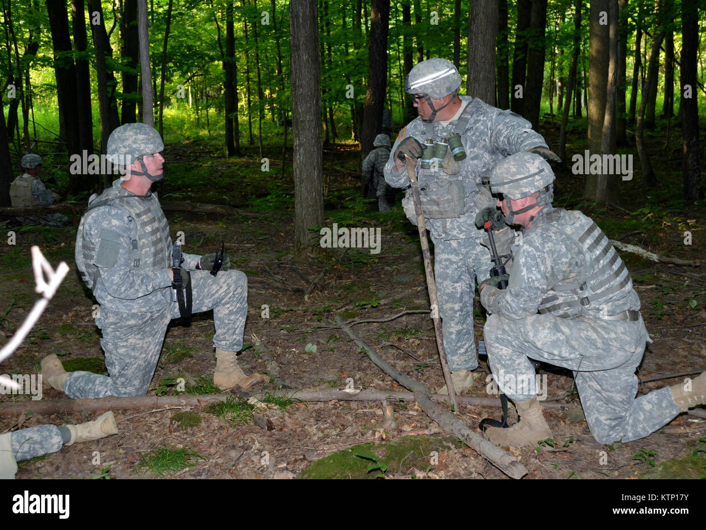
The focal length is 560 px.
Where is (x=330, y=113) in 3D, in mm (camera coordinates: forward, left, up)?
(22121, 896, 6028)

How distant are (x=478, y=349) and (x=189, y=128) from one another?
26.6 meters

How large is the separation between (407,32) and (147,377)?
42.2 ft

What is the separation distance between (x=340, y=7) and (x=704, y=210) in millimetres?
13781

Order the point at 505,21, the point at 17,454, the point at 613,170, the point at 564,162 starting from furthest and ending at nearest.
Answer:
the point at 564,162, the point at 505,21, the point at 613,170, the point at 17,454

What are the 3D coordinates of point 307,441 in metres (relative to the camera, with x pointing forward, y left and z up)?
(4.05, 0.33, -1.29)

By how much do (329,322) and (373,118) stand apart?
26.7ft

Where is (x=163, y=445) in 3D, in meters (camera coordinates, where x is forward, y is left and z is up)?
(4.03, 1.38, -1.30)

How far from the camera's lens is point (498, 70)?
55.4ft

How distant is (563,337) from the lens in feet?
12.1

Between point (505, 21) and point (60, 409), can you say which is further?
point (505, 21)

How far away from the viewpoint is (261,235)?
408 inches

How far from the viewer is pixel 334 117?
27652 millimetres

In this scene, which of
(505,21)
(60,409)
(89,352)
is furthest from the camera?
(505,21)

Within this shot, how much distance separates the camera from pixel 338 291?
7.77 metres

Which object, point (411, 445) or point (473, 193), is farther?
point (473, 193)

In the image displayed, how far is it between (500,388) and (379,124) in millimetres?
10541

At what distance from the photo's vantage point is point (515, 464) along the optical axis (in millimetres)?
3321

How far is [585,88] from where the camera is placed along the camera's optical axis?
29197 millimetres

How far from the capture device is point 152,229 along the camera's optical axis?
4.52m

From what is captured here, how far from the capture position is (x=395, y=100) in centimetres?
2562

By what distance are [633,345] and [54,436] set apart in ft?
13.1

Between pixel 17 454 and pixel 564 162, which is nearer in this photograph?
pixel 17 454
